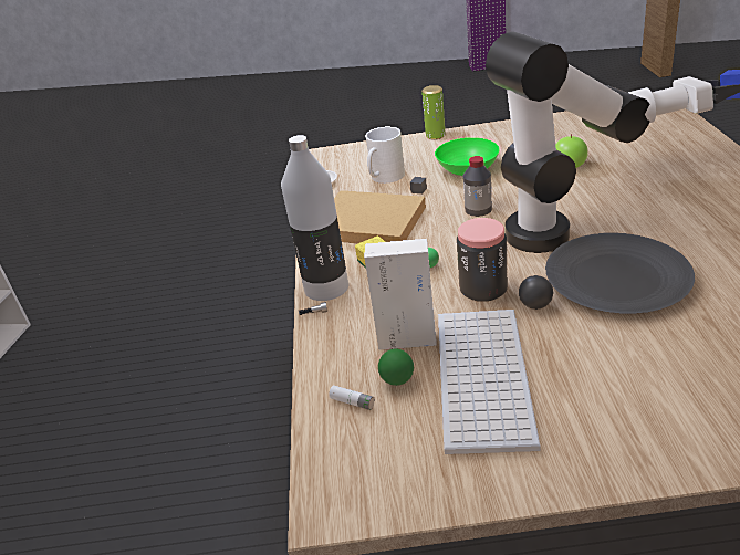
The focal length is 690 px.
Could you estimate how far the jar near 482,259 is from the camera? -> about 1.17 m
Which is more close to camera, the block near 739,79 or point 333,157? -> the block near 739,79
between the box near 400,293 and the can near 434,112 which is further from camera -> the can
